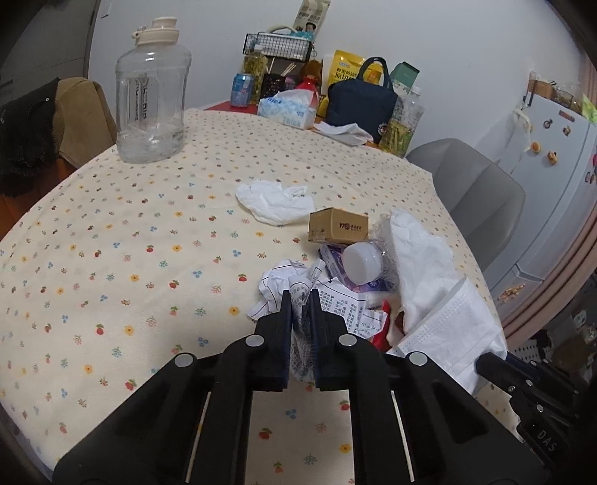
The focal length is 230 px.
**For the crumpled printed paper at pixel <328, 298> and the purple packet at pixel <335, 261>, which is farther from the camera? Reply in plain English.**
Between the crumpled printed paper at pixel <328, 298> and the purple packet at pixel <335, 261>, the more distant from the lens is the purple packet.

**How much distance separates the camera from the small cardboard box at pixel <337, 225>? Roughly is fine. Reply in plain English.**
The distance from the camera to the small cardboard box at pixel <337, 225> is 18 cm.

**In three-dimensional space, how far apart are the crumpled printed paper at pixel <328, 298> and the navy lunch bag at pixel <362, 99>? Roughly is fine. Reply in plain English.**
The distance separating the crumpled printed paper at pixel <328, 298> and the navy lunch bag at pixel <362, 99> is roughly 66 cm.

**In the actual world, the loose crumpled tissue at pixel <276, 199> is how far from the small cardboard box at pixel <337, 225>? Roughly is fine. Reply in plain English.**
The loose crumpled tissue at pixel <276, 199> and the small cardboard box at pixel <337, 225> are 9 cm apart.

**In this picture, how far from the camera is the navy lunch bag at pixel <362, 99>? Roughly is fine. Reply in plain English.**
In camera coordinates, the navy lunch bag at pixel <362, 99> has a depth of 58 cm.

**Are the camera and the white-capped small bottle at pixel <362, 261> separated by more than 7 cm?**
Yes

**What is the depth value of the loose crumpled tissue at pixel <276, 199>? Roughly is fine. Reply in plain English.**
Measured from the camera, the loose crumpled tissue at pixel <276, 199> is 24 cm away.

